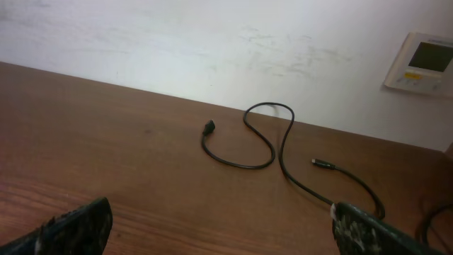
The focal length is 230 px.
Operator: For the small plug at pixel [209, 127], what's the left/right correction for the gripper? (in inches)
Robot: 1.3 in left
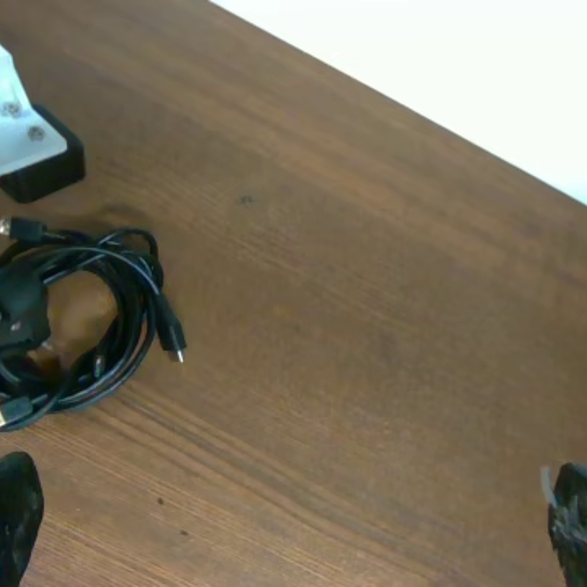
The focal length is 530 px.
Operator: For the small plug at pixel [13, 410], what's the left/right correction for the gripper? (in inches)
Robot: 7.1 in left
